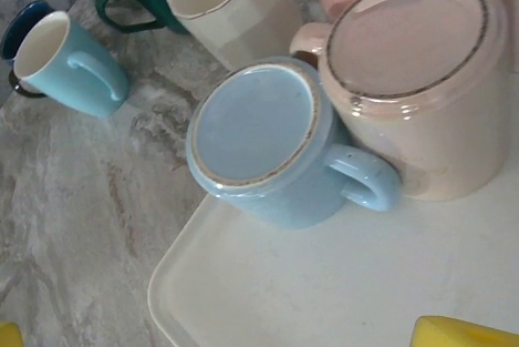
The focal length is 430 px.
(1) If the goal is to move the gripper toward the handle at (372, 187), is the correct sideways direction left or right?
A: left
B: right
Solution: B
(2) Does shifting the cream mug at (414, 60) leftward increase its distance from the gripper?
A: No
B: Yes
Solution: A
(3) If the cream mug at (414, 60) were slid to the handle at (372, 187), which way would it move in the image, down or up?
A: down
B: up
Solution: A
